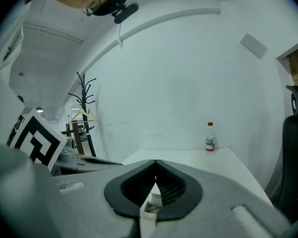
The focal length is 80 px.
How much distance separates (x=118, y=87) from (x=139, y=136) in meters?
0.623

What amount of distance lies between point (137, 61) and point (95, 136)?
4.278 ft

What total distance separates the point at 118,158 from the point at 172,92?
108.5cm

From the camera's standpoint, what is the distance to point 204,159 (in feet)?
1.381

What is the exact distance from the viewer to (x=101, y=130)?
1142 mm

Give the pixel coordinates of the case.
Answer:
[152,207]

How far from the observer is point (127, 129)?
880mm

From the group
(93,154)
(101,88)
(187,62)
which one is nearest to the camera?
(187,62)

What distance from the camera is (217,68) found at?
43.2cm

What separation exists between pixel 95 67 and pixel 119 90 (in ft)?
2.884

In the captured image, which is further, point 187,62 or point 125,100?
point 125,100

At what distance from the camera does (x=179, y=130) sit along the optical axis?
2.046 feet

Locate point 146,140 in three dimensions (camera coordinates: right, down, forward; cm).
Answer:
(-2.0, 21.5, 77.5)

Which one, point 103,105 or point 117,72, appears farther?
point 103,105

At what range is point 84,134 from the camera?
458.7cm

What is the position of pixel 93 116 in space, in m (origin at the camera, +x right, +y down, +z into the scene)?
(-0.674, -0.031, 0.880)

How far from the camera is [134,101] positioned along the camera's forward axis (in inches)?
31.52

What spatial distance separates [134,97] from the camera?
798mm
